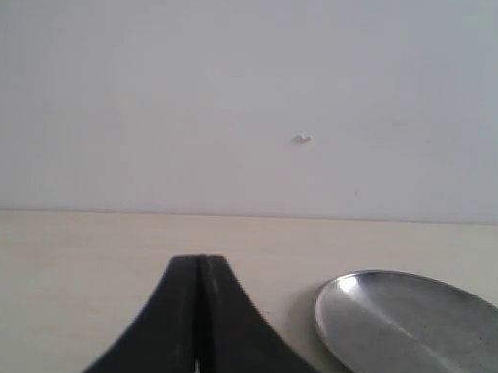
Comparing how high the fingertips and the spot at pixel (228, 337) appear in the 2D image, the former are higher.
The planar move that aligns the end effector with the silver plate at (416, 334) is 21cm to the right and 24cm down.
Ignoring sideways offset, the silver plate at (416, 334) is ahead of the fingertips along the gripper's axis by 27cm.
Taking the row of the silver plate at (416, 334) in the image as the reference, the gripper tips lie above it.
